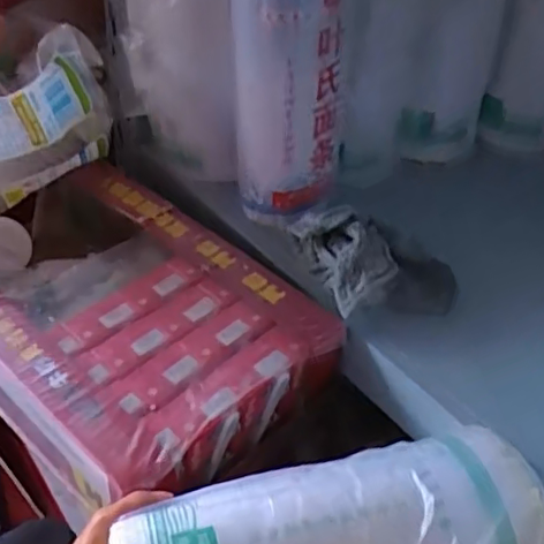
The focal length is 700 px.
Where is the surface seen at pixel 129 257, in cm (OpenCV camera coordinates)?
(-11.7, -1.2, 56.9)

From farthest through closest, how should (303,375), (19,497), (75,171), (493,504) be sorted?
1. (19,497)
2. (75,171)
3. (303,375)
4. (493,504)

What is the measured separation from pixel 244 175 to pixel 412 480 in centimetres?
29.8

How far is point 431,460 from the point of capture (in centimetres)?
40.0

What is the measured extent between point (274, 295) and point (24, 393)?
7.59 inches

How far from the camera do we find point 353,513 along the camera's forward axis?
1.208 ft

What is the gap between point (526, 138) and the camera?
27.93 inches

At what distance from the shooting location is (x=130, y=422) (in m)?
0.443

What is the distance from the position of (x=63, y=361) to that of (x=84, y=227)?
0.183 metres

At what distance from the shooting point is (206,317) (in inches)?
20.37

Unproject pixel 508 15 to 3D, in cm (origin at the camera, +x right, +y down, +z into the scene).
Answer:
(21.2, -22.9, 64.2)

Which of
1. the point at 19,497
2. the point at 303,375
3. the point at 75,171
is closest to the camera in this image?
the point at 303,375

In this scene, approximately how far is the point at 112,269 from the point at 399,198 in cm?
25.2

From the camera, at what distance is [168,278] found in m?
0.544

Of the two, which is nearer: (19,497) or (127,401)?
(127,401)

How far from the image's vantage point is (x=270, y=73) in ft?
1.722

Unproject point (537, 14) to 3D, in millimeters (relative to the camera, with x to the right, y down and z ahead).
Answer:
(238, -231, 644)

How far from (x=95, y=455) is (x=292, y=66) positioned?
0.984ft

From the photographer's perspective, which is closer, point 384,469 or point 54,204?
point 384,469

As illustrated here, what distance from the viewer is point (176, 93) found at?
2.003 feet

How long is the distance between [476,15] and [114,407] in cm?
43.5

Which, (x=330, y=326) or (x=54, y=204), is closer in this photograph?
(x=330, y=326)

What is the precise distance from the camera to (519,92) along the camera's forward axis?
0.689m
